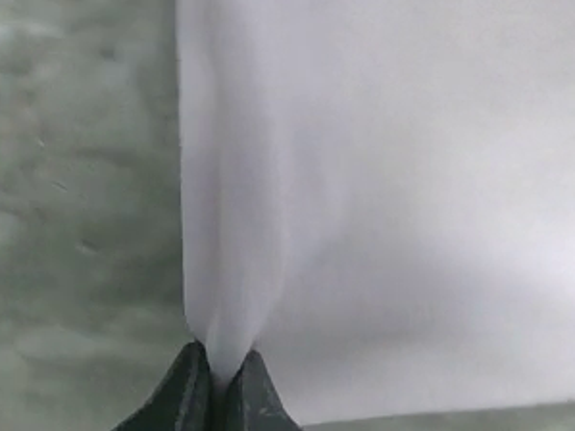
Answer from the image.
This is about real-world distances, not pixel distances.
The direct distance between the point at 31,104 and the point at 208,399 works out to 6.5 cm.
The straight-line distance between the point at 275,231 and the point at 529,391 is 9.4 cm.
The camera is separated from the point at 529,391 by 20.4 cm.
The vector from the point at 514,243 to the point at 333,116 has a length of 5.3 cm.
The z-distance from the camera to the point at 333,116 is 14.9 cm.
